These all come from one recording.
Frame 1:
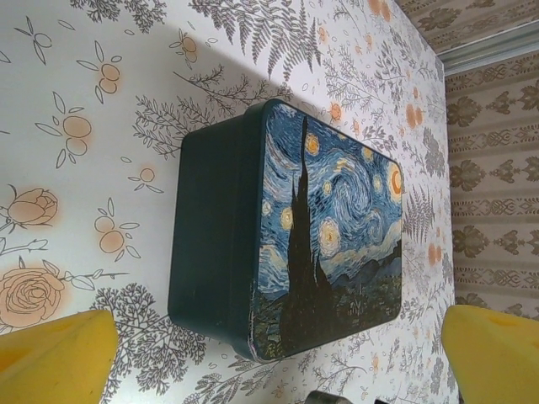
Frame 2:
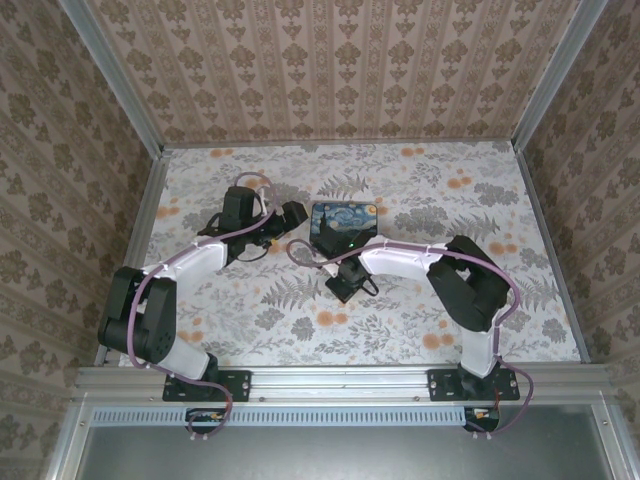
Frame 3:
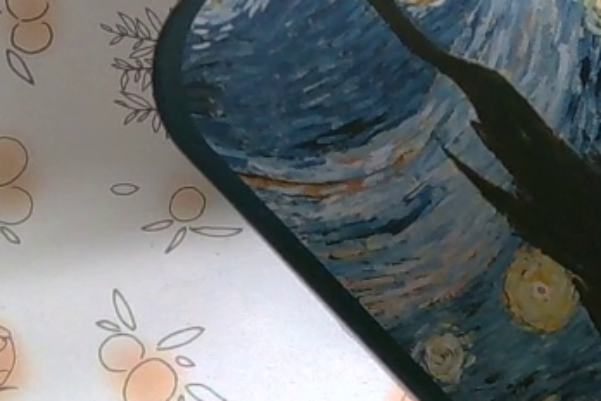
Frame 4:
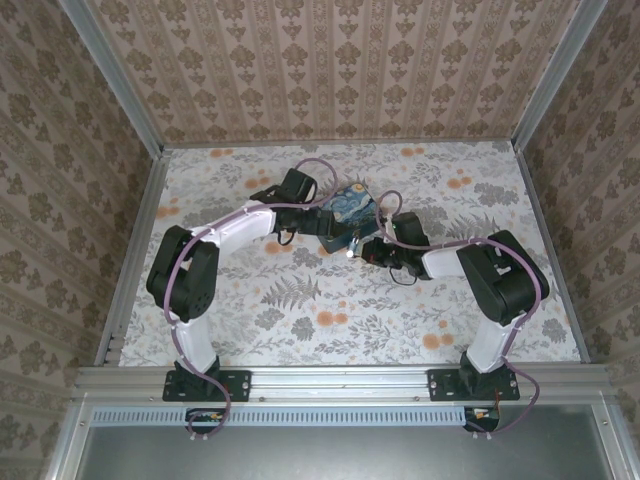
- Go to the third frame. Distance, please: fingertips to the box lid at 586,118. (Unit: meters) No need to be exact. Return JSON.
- {"value_m": 0.05}
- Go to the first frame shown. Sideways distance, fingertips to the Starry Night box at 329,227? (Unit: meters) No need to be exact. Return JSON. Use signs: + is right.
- {"right_m": 0.03}
